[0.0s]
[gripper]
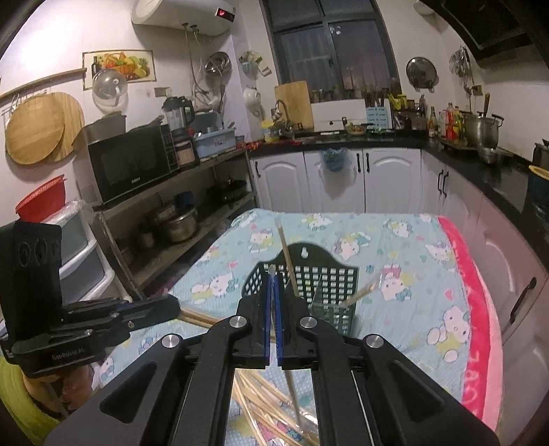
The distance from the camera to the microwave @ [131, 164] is 75.7 centimetres.
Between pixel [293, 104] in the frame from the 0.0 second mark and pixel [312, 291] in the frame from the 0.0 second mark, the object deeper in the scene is pixel [293, 104] in the frame from the 0.0 second mark.
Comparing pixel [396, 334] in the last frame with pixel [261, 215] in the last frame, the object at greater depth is pixel [261, 215] in the last frame.
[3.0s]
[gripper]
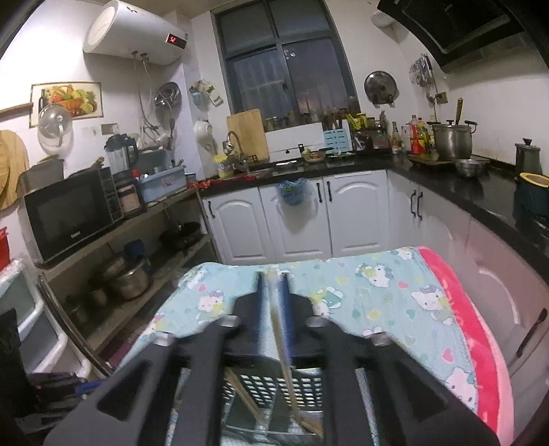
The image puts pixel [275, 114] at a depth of 178.7 centimetres.
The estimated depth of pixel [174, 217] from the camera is 156.1 centimetres.
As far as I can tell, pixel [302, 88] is 165.2 centimetres from the camera.
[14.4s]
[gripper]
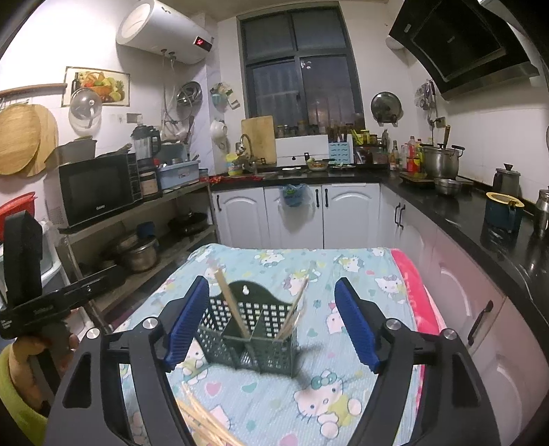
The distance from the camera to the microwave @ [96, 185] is 68.7 centimetres.
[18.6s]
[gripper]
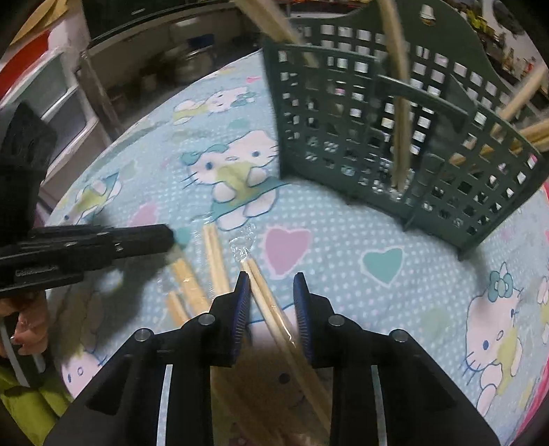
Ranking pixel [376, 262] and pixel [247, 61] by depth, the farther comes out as pixel [247, 61].
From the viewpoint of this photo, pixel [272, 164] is 18.1 centimetres away.
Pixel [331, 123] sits 11.5 centimetres from the camera.
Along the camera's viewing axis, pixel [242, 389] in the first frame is 25.2 centimetres out.
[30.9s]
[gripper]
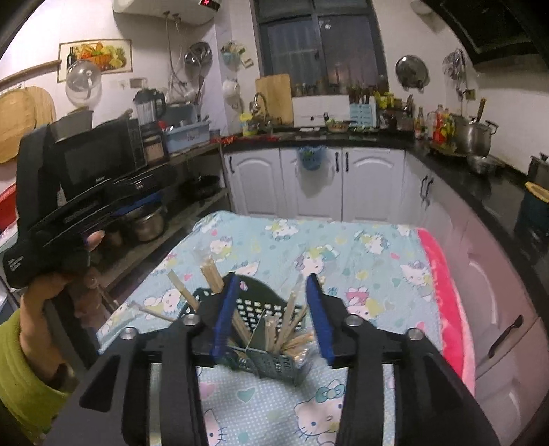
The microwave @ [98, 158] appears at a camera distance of 63.9 centimetres.
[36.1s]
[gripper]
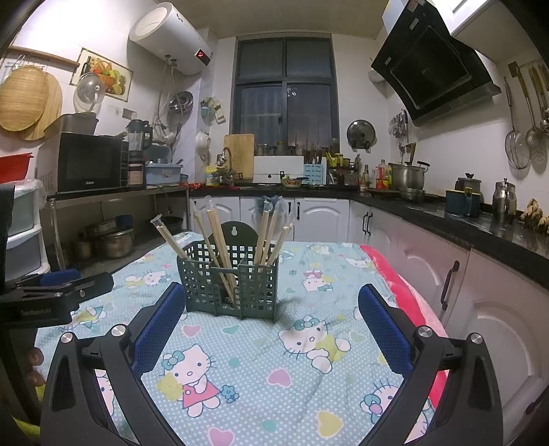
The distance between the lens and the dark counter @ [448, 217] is 40.7 centimetres.
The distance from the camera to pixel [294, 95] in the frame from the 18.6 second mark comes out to 11.1 centimetres.
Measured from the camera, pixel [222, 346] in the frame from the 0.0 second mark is 6.4 centimetres away.
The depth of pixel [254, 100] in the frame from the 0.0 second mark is 169.3 centimetres.
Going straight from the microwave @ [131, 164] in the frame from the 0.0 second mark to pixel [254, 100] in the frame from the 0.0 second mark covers 133.8 centimetres.
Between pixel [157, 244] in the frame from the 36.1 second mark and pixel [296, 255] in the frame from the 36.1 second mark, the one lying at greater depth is pixel [157, 244] in the frame from the 36.1 second mark.
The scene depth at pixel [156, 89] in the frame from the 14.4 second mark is 133.2 centimetres.
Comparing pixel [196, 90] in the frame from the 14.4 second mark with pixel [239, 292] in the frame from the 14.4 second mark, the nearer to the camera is pixel [239, 292] in the frame from the 14.4 second mark.
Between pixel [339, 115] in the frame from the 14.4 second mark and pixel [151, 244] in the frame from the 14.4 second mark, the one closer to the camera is pixel [151, 244] in the frame from the 14.4 second mark.
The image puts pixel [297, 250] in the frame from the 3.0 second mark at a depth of 149.2 centimetres.
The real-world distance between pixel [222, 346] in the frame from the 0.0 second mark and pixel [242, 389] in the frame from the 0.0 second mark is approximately 28.6 centimetres.
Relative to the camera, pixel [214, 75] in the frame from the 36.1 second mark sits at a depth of 194.6 centimetres.
